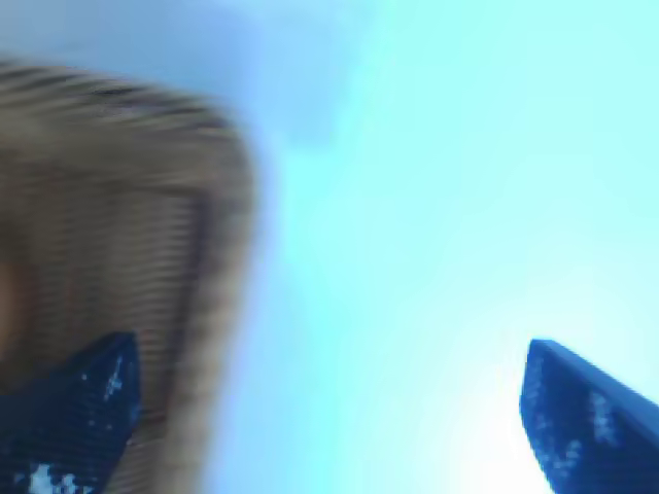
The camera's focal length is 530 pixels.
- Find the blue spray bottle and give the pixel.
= not in view
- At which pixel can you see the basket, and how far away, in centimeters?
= (125, 258), 26 cm
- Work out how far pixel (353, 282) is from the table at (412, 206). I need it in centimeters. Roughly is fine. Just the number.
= 5
